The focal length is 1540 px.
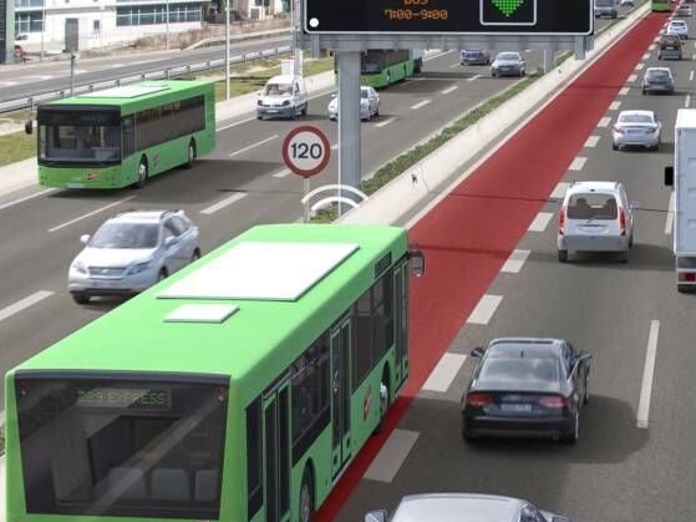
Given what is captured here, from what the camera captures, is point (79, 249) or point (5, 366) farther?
point (79, 249)

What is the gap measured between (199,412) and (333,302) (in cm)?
396

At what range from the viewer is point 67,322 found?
2913cm

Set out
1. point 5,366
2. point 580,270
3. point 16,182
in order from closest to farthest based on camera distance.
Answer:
point 5,366 → point 580,270 → point 16,182

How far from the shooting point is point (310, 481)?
16.4 metres

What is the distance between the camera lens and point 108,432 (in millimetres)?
13686

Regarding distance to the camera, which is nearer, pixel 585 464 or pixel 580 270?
pixel 585 464

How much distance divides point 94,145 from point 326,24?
12595 mm

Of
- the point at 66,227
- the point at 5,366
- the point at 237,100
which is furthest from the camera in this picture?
the point at 237,100

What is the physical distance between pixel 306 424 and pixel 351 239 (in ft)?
17.5

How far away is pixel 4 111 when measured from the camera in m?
70.6

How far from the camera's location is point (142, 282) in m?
30.2

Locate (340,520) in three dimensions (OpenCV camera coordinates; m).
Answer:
(-0.08, 2.89, 17.25)

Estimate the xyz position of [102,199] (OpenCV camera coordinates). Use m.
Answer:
(-7.19, -1.79, 45.94)

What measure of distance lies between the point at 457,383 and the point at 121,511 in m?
10.4

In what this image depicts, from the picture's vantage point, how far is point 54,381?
13.6 metres

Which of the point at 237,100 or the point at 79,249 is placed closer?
the point at 79,249

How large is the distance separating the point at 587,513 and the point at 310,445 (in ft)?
11.2

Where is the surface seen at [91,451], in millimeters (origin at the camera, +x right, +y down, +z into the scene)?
(-2244, 1671, 13696)

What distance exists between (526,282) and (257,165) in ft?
75.7

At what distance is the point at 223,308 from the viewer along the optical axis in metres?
15.9

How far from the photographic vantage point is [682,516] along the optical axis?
17.3m

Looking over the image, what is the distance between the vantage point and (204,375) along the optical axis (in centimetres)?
1364
